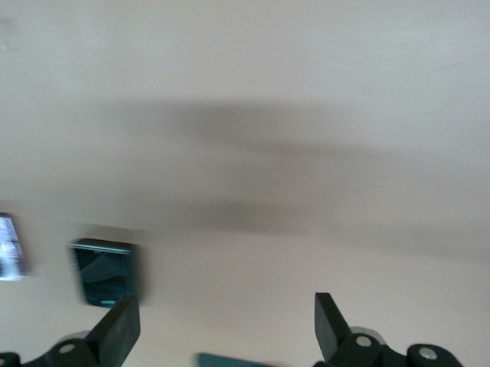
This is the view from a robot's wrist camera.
From the camera's view, which of right or left makes the statement 'the small black flip phone at pixel x=107, y=272 lies to the ___ of the lilac-white flip phone at pixel x=11, y=248' true?
Answer: Right.
To separate the small black flip phone at pixel x=107, y=272 from the gripper, is it good advice to move the small black flip phone at pixel x=107, y=272 toward the camera image's right?
Answer: No.
